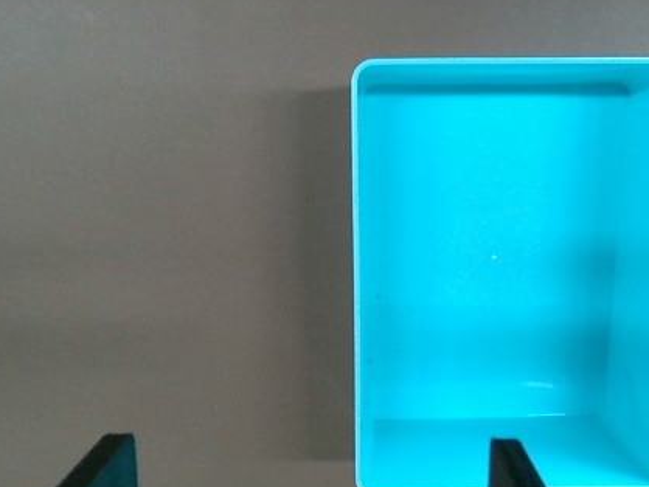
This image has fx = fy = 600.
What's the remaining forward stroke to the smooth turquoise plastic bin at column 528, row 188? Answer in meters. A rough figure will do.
0.35 m.

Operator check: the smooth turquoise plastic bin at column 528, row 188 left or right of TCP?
Right.

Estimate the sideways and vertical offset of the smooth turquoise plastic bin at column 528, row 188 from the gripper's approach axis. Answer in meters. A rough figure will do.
Right: 0.16 m, up: 0.06 m.

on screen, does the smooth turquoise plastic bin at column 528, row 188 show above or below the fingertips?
Above.

